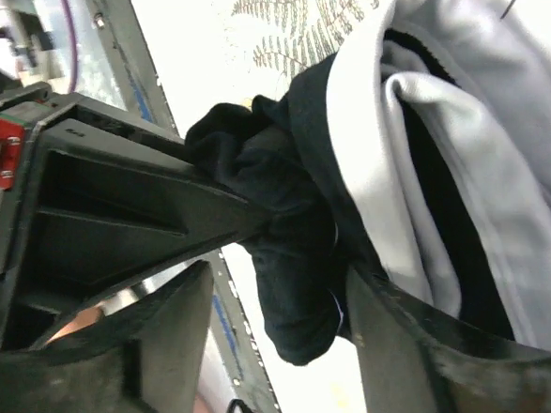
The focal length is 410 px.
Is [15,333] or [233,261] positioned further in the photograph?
[233,261]

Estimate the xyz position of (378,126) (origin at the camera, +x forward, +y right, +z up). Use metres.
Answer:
(0.089, 0.023, 0.018)

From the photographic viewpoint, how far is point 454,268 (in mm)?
100

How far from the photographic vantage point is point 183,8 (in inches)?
8.40

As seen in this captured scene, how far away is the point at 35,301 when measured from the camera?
0.14 meters

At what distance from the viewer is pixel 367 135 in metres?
0.09

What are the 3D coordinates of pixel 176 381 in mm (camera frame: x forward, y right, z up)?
(103, -25, -45)

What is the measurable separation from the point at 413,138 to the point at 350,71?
0.073 feet

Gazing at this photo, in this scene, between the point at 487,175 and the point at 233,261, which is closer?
the point at 487,175

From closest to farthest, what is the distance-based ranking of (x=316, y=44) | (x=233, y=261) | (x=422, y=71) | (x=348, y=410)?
(x=422, y=71) < (x=316, y=44) < (x=348, y=410) < (x=233, y=261)

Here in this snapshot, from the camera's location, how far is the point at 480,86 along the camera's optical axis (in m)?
0.09

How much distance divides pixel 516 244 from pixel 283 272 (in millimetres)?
82

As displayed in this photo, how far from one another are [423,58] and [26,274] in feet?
0.45

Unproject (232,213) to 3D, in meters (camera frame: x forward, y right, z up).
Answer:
(0.150, -0.016, -0.003)

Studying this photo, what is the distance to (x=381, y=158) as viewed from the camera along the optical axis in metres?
0.09

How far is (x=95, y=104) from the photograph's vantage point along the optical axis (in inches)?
6.26

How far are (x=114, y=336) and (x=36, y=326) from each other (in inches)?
3.56

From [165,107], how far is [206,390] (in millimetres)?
516

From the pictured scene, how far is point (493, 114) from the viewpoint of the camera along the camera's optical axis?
91 millimetres

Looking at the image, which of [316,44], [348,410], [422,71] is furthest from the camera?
[348,410]

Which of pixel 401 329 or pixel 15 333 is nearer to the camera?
pixel 401 329

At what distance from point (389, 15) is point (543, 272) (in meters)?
0.07

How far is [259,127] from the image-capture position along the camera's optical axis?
0.15 m
